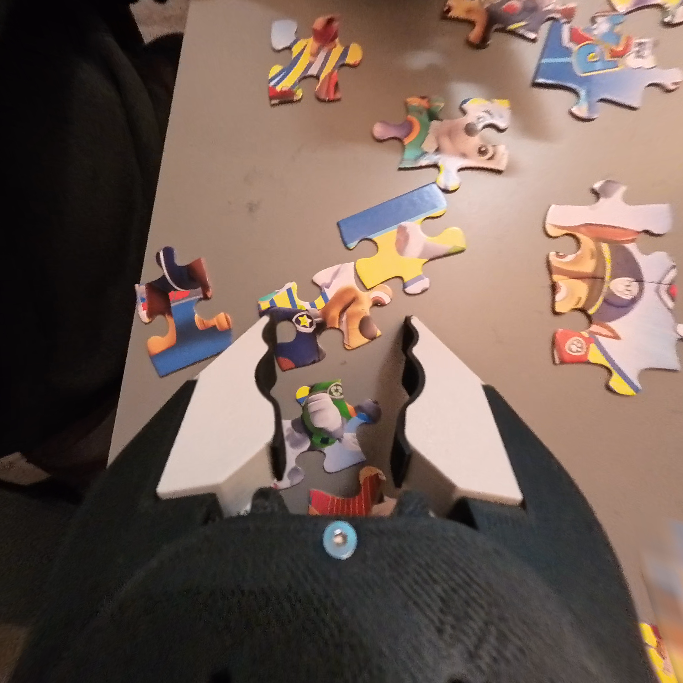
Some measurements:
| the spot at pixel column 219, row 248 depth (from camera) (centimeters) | 17.0 |
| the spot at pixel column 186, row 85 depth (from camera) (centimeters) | 18.4 |
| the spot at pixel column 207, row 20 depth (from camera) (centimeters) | 18.9 |
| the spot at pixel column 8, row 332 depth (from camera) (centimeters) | 16.4 |
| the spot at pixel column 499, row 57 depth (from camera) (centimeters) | 16.9 |
